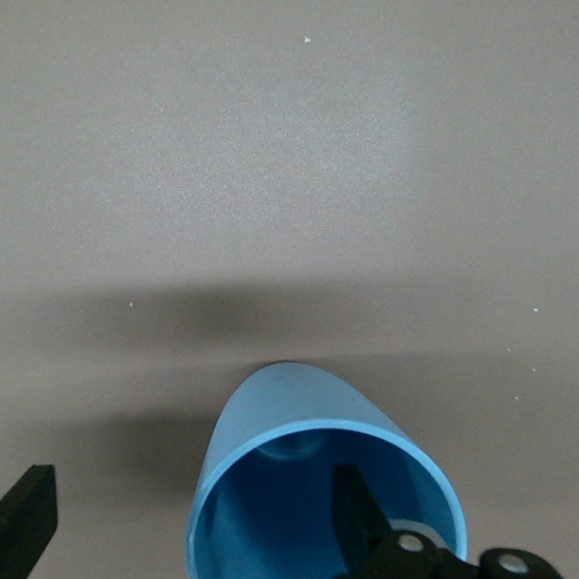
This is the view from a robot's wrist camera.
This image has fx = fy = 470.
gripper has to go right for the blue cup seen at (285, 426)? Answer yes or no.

Yes.

